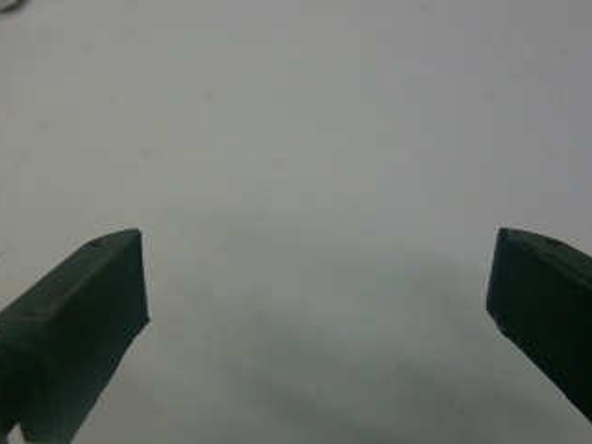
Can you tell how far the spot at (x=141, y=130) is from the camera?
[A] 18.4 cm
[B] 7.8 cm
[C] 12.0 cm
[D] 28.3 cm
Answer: A
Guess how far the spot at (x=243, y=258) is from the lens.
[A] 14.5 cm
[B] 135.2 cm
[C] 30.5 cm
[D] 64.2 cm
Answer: A
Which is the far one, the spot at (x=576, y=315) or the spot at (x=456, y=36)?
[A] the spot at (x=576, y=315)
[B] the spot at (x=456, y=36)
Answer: B
